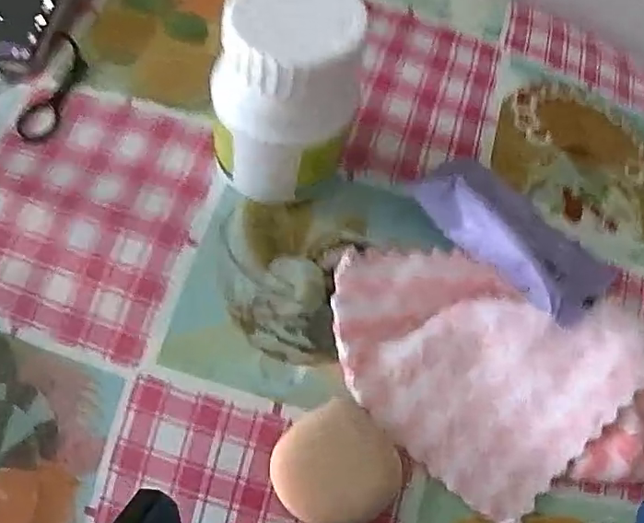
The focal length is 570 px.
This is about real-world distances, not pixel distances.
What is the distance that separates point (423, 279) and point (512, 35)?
19.7 centimetres

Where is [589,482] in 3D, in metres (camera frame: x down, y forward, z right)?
(0.100, 0.224, 0.122)

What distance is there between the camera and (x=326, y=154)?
23.1 centimetres

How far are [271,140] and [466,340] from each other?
0.113m

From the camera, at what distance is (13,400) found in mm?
212

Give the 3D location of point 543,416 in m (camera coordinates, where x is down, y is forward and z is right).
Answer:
(0.065, 0.220, 0.093)

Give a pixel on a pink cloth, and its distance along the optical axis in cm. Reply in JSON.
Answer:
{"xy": [498, 387], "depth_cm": 22.7}

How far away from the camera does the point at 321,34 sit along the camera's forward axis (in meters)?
0.180

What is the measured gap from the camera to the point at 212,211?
261mm

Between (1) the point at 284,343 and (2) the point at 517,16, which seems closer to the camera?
(1) the point at 284,343

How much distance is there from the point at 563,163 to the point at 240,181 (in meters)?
0.179

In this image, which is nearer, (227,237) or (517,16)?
(227,237)

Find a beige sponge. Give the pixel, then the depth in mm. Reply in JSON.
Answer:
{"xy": [334, 460], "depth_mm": 204}

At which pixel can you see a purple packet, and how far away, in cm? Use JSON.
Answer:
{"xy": [512, 238], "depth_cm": 22.4}

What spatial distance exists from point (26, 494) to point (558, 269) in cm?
24.2

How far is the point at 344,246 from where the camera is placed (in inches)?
10.34

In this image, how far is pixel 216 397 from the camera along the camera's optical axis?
0.226m

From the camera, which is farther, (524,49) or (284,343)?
(524,49)

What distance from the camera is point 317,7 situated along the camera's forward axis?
184mm

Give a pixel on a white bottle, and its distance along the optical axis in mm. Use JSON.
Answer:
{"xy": [286, 83], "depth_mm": 183}

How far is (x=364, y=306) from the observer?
229 mm
